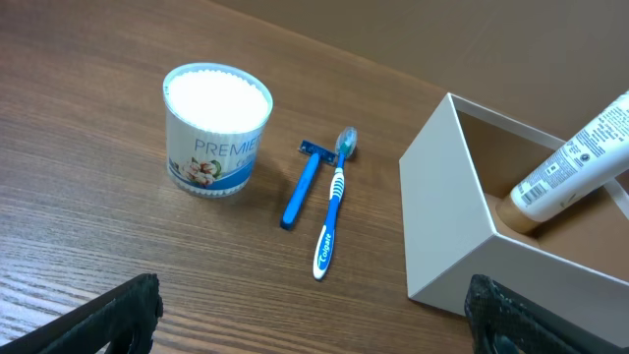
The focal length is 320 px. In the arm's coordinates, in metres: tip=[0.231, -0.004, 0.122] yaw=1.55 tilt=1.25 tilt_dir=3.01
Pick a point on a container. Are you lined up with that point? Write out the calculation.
Container: at (210, 156)
Spot straight below the gripper: below the image
Error right in the image ~ -0.052 m
Error up in the image ~ 0.134 m
Image right, in the arm's axes = (cos(yaw), sin(yaw)) = (cos(1.55), sin(1.55)) = (0.021, 1.000)
Image up, in the arm's axes = (-sin(yaw), cos(yaw)) = (-1.000, 0.021)
Move = error right * image right + error up * image up = -0.052 * (0.021, 1.000) + 0.134 * (-1.000, 0.021) = (-0.135, -0.049) m
Target = tip + move = (0.231, -0.004) + (-0.135, -0.049) = (0.096, -0.053) m
Length of the move = sqrt((-0.135)**2 + (-0.049)**2) = 0.144 m
Lined up (within 0.02 m)? 0.144 >= 0.02, so no
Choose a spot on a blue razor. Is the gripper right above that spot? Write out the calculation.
Blue razor: at (311, 148)
Spot straight below the gripper: below the image
Error right in the image ~ 0.039 m
Error up in the image ~ 0.225 m
Image right, in the arm's axes = (cos(yaw), sin(yaw)) = (cos(1.55), sin(1.55)) = (0.021, 1.000)
Image up, in the arm's axes = (-sin(yaw), cos(yaw)) = (-1.000, 0.021)
Move = error right * image right + error up * image up = 0.039 * (0.021, 1.000) + 0.225 * (-1.000, 0.021) = (-0.224, 0.044) m
Target = tip + move = (0.231, -0.004) + (-0.224, 0.044) = (0.007, 0.040) m
Length of the move = sqrt((-0.224)**2 + 0.044**2) = 0.228 m
Lined up (within 0.02 m)? 0.228 >= 0.02, so no
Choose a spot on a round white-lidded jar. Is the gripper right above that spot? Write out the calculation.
Round white-lidded jar: at (217, 98)
Spot straight below the gripper: below the image
Error right in the image ~ -0.058 m
Error up in the image ~ 0.168 m
Image right, in the arm's axes = (cos(yaw), sin(yaw)) = (cos(1.55), sin(1.55)) = (0.021, 1.000)
Image up, in the arm's axes = (-sin(yaw), cos(yaw)) = (-1.000, 0.021)
Move = error right * image right + error up * image up = -0.058 * (0.021, 1.000) + 0.168 * (-1.000, 0.021) = (-0.169, -0.054) m
Target = tip + move = (0.231, -0.004) + (-0.169, -0.054) = (0.062, -0.058) m
Length of the move = sqrt((-0.169)**2 + (-0.054)**2) = 0.177 m
Lined up (within 0.02 m)? 0.177 >= 0.02, so no
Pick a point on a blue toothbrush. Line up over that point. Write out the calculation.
Blue toothbrush: at (348, 138)
Spot straight below the gripper: below the image
Error right in the image ~ 0.079 m
Error up in the image ~ 0.244 m
Image right, in the arm's axes = (cos(yaw), sin(yaw)) = (cos(1.55), sin(1.55)) = (0.021, 1.000)
Image up, in the arm's axes = (-sin(yaw), cos(yaw)) = (-1.000, 0.021)
Move = error right * image right + error up * image up = 0.079 * (0.021, 1.000) + 0.244 * (-1.000, 0.021) = (-0.242, 0.084) m
Target = tip + move = (0.231, -0.004) + (-0.242, 0.084) = (-0.011, 0.080) m
Length of the move = sqrt((-0.242)**2 + 0.084**2) = 0.256 m
Lined up before the move (within 0.02 m)? 0.256 >= 0.02, so no
